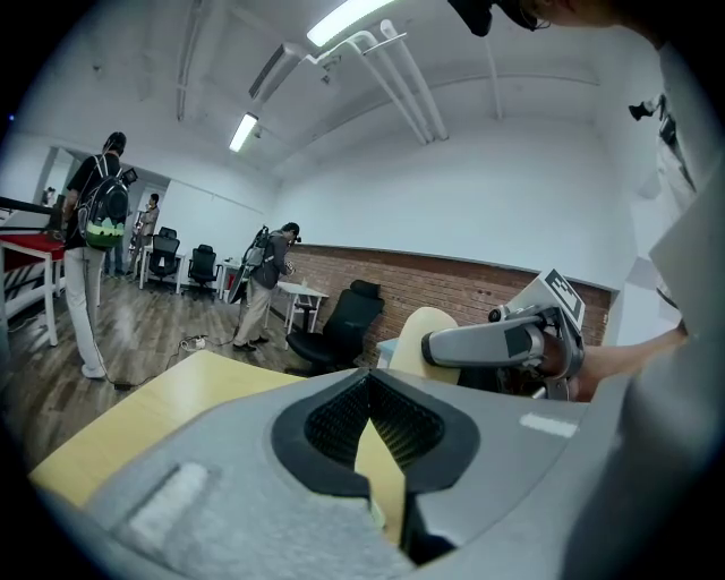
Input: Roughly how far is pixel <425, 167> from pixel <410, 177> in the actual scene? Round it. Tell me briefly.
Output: The distance separating pixel <425, 167> and pixel <410, 177> is roughly 0.2 m.
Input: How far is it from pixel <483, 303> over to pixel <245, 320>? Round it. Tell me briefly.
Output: distance from pixel <483, 303> to pixel <245, 320> is roughly 2.4 m
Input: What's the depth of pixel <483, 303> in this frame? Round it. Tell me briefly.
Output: Pixel <483, 303> appears at a camera distance of 1.3 m.
